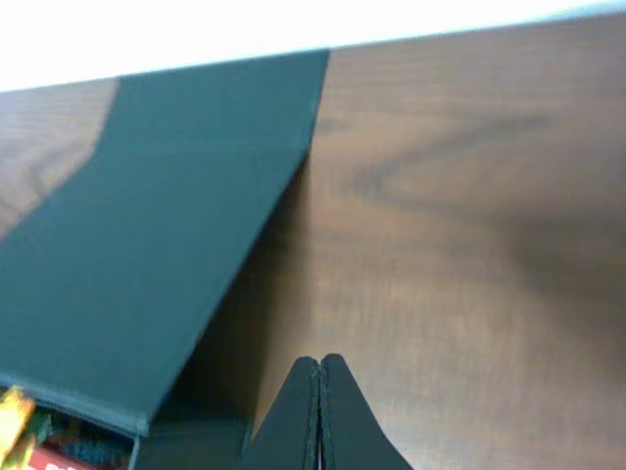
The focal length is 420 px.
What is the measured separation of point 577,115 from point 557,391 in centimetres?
13.6

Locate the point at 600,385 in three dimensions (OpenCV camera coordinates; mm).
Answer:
(120, 63, 175)

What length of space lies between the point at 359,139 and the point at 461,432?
16.8 centimetres

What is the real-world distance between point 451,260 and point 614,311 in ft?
0.23

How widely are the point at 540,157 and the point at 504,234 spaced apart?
45mm

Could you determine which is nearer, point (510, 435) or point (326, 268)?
point (510, 435)

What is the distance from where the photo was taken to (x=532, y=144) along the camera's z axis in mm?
218

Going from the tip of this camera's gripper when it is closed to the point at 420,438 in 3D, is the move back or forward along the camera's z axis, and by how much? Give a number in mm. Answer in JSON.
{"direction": "forward", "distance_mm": 99}

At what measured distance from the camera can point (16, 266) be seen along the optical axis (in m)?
0.26

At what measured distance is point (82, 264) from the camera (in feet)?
0.80

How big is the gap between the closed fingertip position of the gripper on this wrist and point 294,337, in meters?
0.14

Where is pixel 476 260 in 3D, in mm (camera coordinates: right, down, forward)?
(81, 13, 210)

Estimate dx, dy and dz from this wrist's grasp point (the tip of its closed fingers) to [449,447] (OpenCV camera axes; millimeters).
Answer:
(61, 60, 94)

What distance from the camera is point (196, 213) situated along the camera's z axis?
25.0 centimetres

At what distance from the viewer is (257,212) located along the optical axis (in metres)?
0.23

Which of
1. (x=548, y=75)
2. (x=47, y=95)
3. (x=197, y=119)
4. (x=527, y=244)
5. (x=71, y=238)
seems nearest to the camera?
(x=527, y=244)

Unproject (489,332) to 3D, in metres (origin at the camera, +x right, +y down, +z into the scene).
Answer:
(0.083, 0.045, 0.197)

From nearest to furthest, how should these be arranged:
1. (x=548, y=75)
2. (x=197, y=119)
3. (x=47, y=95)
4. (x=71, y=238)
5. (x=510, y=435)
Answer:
(x=510, y=435) → (x=548, y=75) → (x=71, y=238) → (x=197, y=119) → (x=47, y=95)

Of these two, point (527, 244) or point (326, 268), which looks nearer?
point (527, 244)

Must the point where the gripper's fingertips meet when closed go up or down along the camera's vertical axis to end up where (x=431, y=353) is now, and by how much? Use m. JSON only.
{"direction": "down", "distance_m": 0.023}

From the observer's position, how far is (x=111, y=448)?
0.23 metres

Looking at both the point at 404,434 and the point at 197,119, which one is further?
the point at 197,119

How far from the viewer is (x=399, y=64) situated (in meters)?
0.27

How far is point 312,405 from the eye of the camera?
2.86 inches

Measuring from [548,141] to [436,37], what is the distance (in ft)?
0.33

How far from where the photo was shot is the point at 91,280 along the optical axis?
0.751ft

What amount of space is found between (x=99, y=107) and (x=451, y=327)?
0.34 metres
